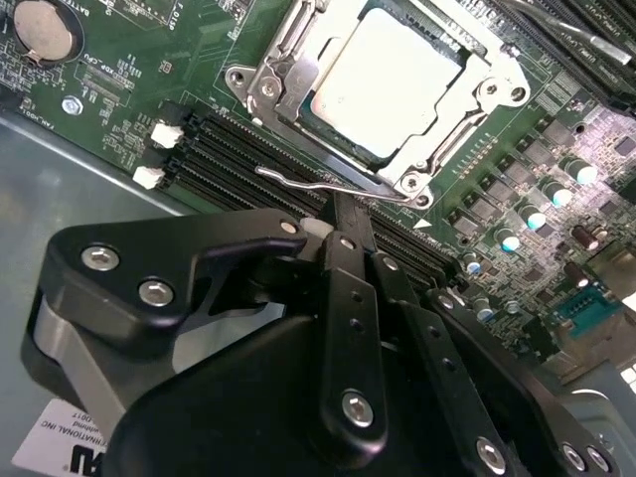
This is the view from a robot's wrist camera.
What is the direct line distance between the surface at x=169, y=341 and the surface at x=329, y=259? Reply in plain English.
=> Best guess: 5.0 cm.
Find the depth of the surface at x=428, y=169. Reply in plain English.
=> Looks like 16.7 cm.
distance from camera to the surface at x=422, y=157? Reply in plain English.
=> About 16.3 cm from the camera.
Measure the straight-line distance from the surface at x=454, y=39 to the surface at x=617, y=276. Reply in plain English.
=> The distance is about 13.2 cm.
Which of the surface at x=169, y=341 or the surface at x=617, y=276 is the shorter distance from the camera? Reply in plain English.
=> The surface at x=169, y=341 is closer to the camera.
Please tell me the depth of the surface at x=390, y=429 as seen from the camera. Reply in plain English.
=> Close to 7.1 cm.
